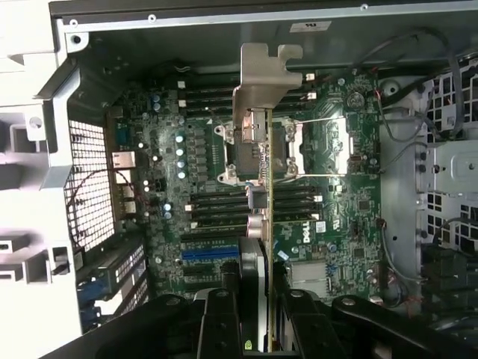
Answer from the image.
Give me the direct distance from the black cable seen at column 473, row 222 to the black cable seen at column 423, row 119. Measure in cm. About 12.0 centimeters apart.
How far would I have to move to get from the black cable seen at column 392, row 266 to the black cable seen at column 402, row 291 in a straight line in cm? Just about 3.8 centimeters.
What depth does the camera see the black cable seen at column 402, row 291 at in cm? Approximately 36.4 centimeters.
